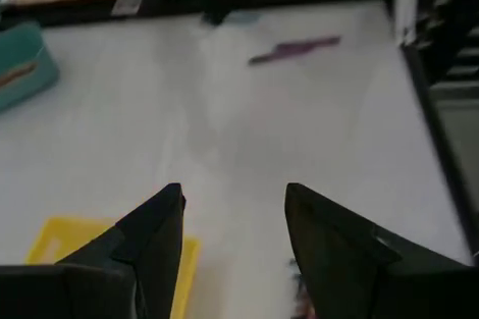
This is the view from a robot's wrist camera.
[INFO] vertical fingertip jog to the yellow tray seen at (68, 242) in wrist frame: Down: 15.2 centimetres.
[INFO] the yellow tray depth along approach from the jaw tips: 18.1 centimetres.
[INFO] the yellow tray side relative to gripper (left/right): Left.
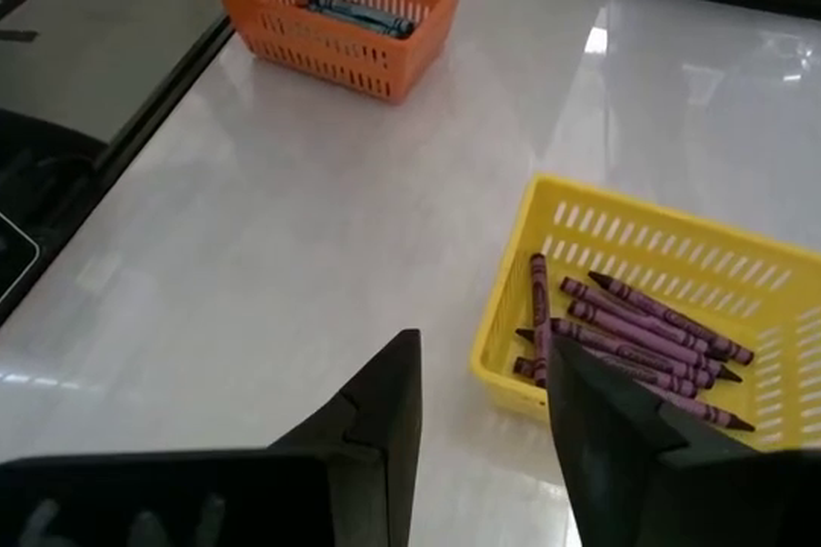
[INFO] vertical fingertip jog to the orange tray seen at (336, 44) in wrist frame: Up: 8.5 centimetres.
[INFO] the orange tray seen at (336, 44) depth along approach from the jaw tips: 26.2 centimetres.
[INFO] the orange tray seen at (336, 44) side relative to gripper (left/right): Left.
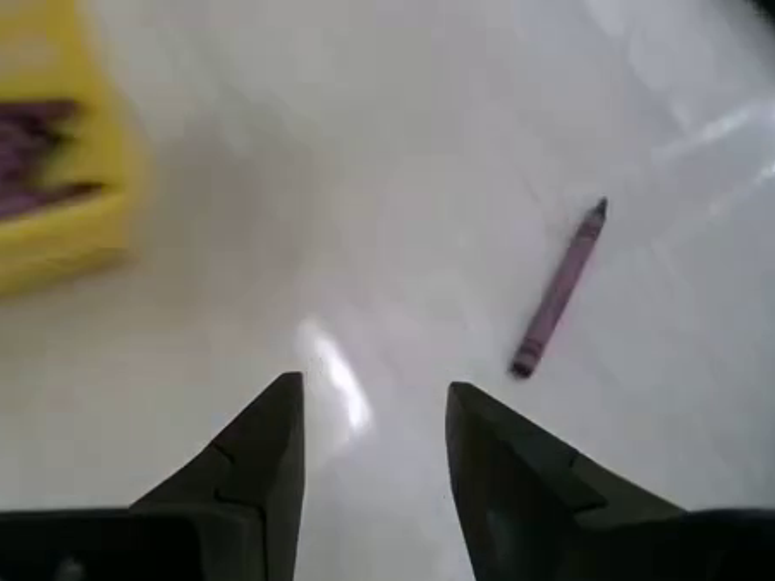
[INFO] the loose purple crayon depth along approach from the jaw tips: 12.4 centimetres.
[INFO] the loose purple crayon side relative to gripper (left/right): Right.
